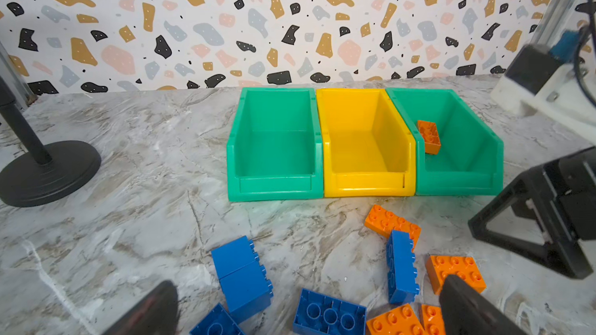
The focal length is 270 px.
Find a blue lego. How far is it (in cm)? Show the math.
Pixel: (330, 320)
Opposite edges: (296, 310), (364, 331)
Apparent span = √((364 - 296)² + (331 - 310)²) = 71 px
Real span ≈ 6.4 cm
Depth = focal length × real span / apparent span = 270 × 6.4 / 71 = 24.3 cm
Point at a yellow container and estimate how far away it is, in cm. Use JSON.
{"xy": [369, 143], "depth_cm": 46.6}
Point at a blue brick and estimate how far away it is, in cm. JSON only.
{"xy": [404, 288], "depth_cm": 25.4}
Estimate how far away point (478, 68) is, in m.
0.735
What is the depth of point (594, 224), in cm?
16.2
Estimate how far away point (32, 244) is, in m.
0.297
